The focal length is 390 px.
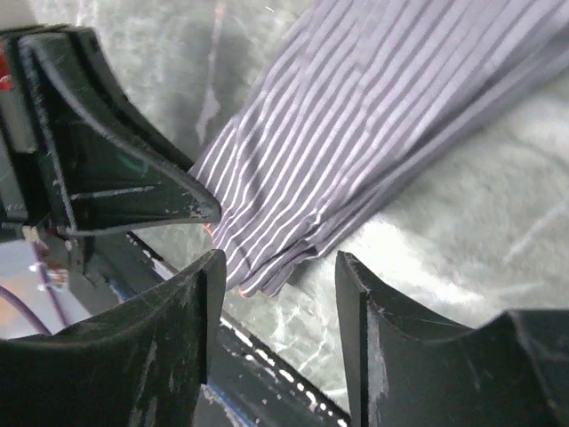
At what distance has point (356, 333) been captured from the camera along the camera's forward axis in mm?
99

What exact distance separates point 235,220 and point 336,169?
66 millimetres

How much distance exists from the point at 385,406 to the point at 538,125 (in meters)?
0.117

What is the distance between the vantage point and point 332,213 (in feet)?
0.607

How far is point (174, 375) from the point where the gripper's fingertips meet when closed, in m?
0.067

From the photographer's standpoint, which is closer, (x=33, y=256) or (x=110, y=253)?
(x=110, y=253)

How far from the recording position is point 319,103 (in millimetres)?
179

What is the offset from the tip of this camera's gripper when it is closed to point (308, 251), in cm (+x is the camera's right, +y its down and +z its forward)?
(1.4, 0.2, 5.5)

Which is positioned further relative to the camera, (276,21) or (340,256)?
(276,21)

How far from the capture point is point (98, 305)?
1.309 feet

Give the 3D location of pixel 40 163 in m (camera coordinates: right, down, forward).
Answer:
(-0.120, -0.025, 0.192)

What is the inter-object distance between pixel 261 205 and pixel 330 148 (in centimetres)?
5.0

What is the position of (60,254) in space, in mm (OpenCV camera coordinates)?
(-248, 46, 434)

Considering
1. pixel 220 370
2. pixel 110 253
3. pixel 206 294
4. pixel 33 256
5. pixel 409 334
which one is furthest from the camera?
pixel 33 256

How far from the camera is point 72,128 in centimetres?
19.7

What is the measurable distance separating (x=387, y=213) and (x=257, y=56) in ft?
0.369

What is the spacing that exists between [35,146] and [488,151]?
0.199 meters

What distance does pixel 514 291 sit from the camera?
0.148 meters

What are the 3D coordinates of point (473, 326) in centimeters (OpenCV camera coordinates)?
(8.0, 4.8, 16.1)

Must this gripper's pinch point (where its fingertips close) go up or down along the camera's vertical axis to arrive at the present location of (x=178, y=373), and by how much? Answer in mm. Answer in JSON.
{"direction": "down", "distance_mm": 20}

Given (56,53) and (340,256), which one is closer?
(340,256)

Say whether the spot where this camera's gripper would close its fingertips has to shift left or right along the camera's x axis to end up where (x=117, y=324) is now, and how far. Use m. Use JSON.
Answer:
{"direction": "left", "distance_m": 0.033}

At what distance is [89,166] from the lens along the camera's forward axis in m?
0.208

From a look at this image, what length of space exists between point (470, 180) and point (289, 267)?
10.3cm

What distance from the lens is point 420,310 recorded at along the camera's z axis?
8.6 centimetres

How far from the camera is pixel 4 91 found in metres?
0.169

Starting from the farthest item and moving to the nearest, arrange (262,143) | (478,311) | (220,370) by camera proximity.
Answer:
(220,370) > (262,143) > (478,311)
